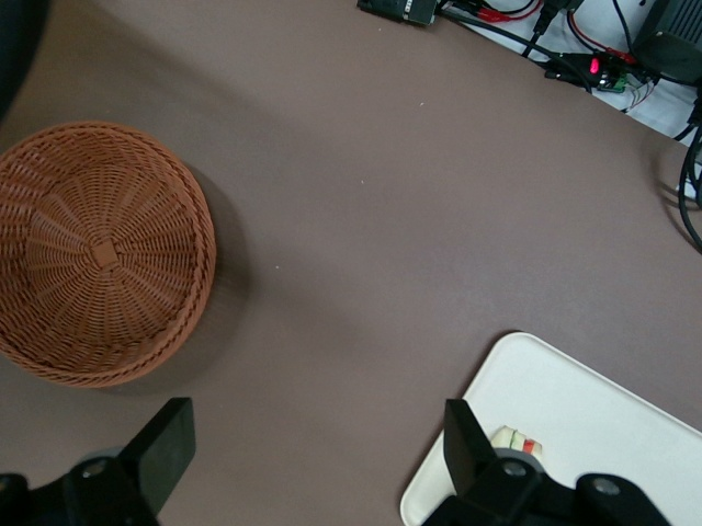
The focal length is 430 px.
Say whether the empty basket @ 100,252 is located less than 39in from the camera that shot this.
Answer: yes
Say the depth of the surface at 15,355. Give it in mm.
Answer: 468
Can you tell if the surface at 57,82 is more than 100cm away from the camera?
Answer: no
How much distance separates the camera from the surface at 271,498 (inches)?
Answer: 19.8
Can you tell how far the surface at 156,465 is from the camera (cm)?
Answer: 11.9
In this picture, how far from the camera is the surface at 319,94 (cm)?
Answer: 50.2
